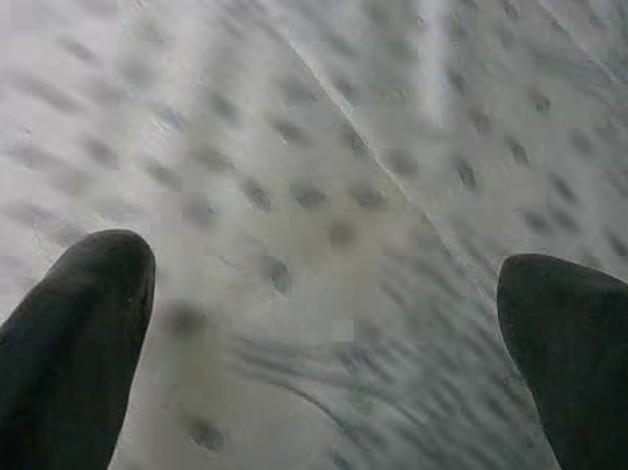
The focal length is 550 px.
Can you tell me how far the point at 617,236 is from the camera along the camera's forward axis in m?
0.151

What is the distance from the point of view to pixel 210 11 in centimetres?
15.2

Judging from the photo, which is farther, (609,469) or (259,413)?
(259,413)

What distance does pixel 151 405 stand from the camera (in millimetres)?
111

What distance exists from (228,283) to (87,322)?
56 millimetres

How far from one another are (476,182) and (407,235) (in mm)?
26

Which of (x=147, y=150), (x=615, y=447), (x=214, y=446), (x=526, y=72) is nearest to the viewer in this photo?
(x=615, y=447)

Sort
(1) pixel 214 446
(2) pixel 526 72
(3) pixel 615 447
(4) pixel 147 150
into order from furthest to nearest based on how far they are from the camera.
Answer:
1. (2) pixel 526 72
2. (4) pixel 147 150
3. (1) pixel 214 446
4. (3) pixel 615 447

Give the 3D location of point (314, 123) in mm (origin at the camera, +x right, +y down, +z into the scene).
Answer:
(0, -29, 145)

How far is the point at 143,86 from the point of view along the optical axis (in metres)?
0.140

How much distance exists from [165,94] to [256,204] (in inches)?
1.52

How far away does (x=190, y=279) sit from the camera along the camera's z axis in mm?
123

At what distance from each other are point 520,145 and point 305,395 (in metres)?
0.093

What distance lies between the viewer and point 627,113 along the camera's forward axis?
169 millimetres

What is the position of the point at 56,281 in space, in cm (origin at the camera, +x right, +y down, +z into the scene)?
(-3.5, 0.6, 7.4)

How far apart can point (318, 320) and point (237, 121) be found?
5.6cm

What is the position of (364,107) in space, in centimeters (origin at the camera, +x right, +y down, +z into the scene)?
(1.4, -3.5, 15.0)

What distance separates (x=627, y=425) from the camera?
6.9cm

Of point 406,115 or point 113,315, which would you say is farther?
point 406,115

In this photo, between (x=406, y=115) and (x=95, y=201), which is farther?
(x=406, y=115)

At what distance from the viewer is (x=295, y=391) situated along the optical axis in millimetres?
118

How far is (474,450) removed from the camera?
4.74 inches

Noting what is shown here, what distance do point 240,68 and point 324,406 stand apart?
0.295 ft
